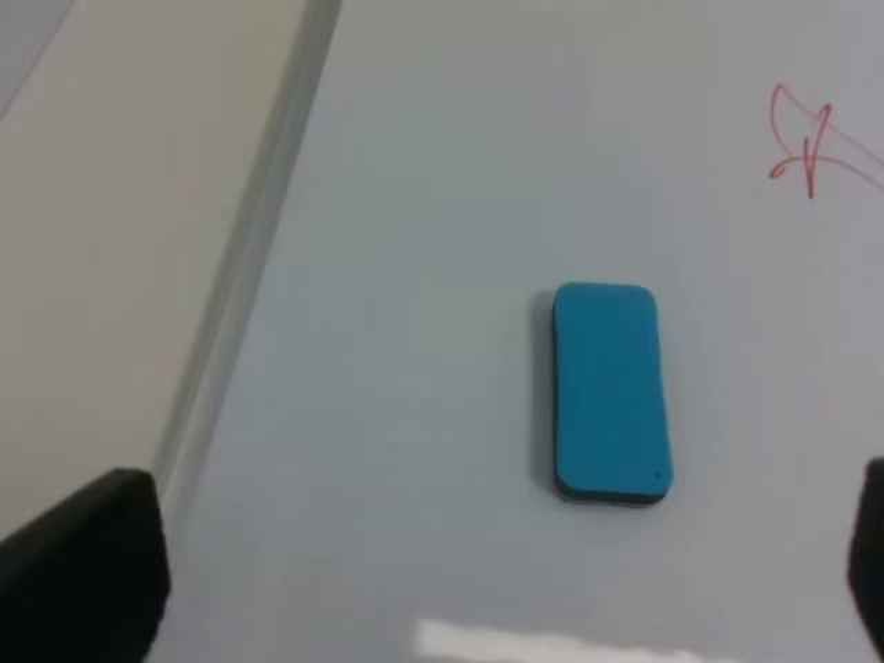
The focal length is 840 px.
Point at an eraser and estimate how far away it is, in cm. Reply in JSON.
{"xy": [608, 390], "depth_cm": 36.8}
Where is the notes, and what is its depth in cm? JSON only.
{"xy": [817, 145], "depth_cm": 47.8}
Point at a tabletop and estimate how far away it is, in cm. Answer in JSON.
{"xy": [111, 209], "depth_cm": 42.2}
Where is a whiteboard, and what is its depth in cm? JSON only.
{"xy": [415, 276], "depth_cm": 41.3}
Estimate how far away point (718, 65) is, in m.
0.51
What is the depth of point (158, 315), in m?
0.39
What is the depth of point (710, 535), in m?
0.34
